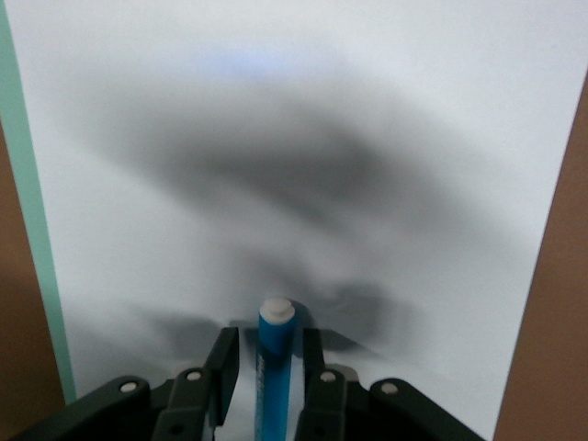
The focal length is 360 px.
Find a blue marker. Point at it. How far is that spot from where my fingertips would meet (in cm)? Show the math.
Where the fingertips would meet: pixel (272, 351), depth ≈ 16.4 cm
Blue marker: pixel (277, 312), depth ≈ 15.4 cm
Ahead = object depth - fingertip depth = 15.4 - 16.4 = -1.0 cm
Right of the fingertips ≈ 0.2 cm
Down from the fingertips ≈ -2.0 cm
Straight-line distance = √(ahead² + right² + down²) = √((-1.0)² + 0.2² + (-2.0)²) = 2.2 cm
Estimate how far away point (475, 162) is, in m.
0.139
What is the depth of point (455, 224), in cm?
14.6
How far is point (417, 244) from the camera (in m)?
0.150
